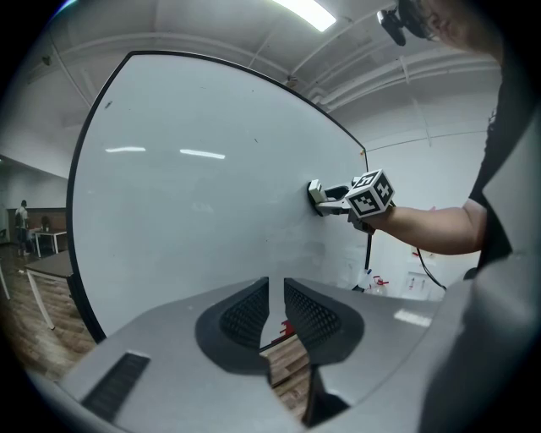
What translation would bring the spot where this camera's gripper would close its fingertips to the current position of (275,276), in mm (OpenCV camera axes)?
(2, 114, 220)

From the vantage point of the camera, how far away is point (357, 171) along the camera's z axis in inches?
24.27

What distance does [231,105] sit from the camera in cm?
25.6

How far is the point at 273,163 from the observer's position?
1.061 ft

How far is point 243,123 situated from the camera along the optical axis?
277 mm

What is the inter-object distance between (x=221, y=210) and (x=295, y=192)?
210mm

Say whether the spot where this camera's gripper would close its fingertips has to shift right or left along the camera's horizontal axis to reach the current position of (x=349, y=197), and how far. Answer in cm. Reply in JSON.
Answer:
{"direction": "right", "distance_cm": 16.0}

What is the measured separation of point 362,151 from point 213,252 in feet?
3.114

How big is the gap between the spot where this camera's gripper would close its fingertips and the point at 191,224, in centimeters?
20.6

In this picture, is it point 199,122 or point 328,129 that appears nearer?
point 199,122

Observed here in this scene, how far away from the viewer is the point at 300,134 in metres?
0.378

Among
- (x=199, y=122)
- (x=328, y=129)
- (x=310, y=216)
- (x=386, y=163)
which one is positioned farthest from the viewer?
(x=386, y=163)

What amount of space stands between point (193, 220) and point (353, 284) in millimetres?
837

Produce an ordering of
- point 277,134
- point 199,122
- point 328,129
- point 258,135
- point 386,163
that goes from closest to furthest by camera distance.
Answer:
point 199,122 → point 258,135 → point 277,134 → point 328,129 → point 386,163

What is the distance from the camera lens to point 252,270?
29.4 centimetres

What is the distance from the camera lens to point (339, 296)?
6.9cm

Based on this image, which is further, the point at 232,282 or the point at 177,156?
the point at 232,282

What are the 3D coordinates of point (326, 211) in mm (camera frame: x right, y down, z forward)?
(155, -14, 348)

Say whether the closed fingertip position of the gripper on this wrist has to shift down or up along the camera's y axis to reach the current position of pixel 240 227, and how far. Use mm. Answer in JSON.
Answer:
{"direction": "up", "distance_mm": 28}

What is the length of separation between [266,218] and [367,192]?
9.04 inches

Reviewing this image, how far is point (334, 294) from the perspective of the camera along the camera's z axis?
0.072 m

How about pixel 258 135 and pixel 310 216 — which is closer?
pixel 258 135

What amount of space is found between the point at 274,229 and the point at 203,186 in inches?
7.65

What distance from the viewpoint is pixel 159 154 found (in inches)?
7.34

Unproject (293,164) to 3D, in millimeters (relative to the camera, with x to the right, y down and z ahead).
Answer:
(63, -152, 360)

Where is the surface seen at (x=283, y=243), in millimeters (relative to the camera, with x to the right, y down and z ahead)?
(31, 77, 342)

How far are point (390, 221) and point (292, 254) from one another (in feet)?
0.876
